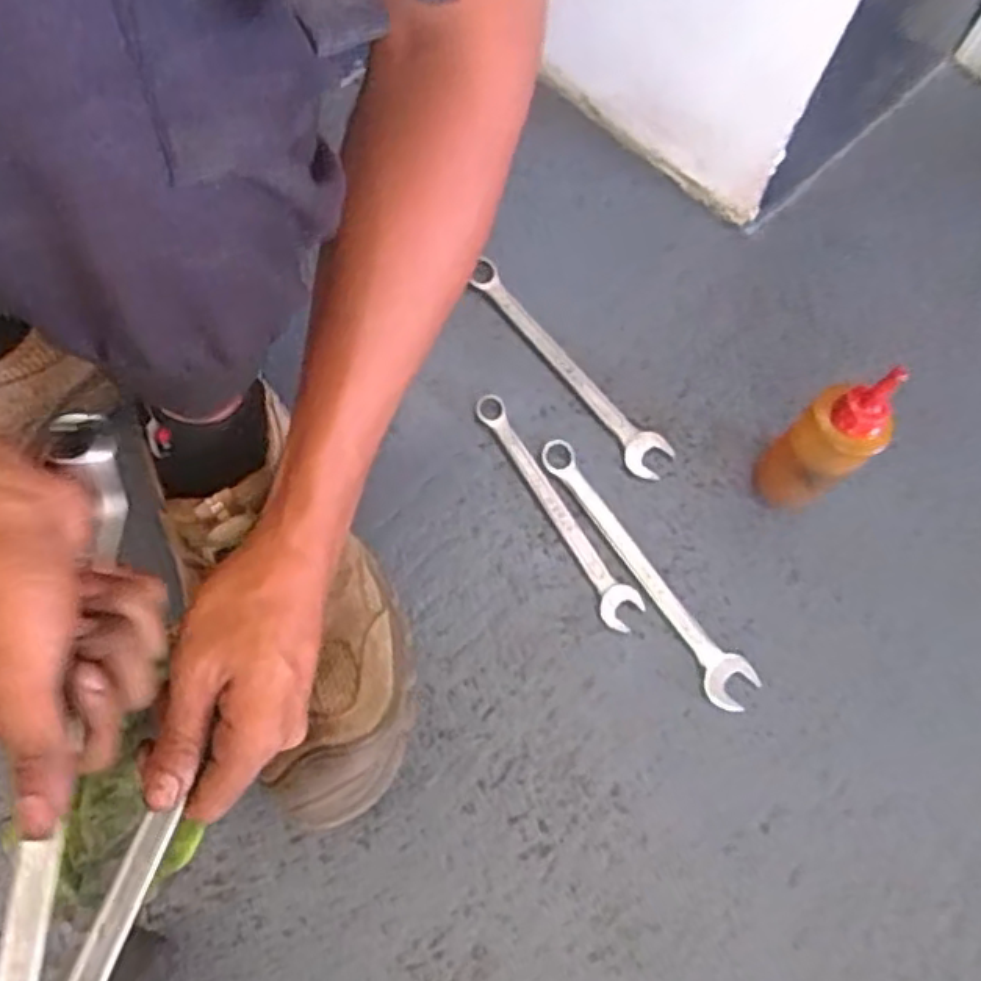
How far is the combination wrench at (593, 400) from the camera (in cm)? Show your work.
Edge pixels: (471, 279), (663, 475)
Real size parallel to the image plane: about 19.3 cm
Size in pixels = sqrt((663 - 471)^2 + (475 - 279)^2) = 274 px
Focal length: about 870 px
Depth = focal length * real size / size in pixels = 870 * 19.3 / 274 = 61.3 cm
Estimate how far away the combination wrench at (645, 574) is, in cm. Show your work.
Edge pixels: (541, 459), (743, 705)
Real size parallel to the image plane: about 20.2 cm
Size in pixels = sqrt((743 - 541)^2 + (705 - 459)^2) = 318 px
Depth = focal length * real size / size in pixels = 870 * 20.2 / 318 = 55.3 cm
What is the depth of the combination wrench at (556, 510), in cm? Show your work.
Edge pixels: (487, 395), (631, 629)
Real size parallel to the image plane: about 17.9 cm
Size in pixels = sqrt((631 - 487)^2 + (629 - 395)^2) = 275 px
Depth = focal length * real size / size in pixels = 870 * 17.9 / 275 = 56.6 cm
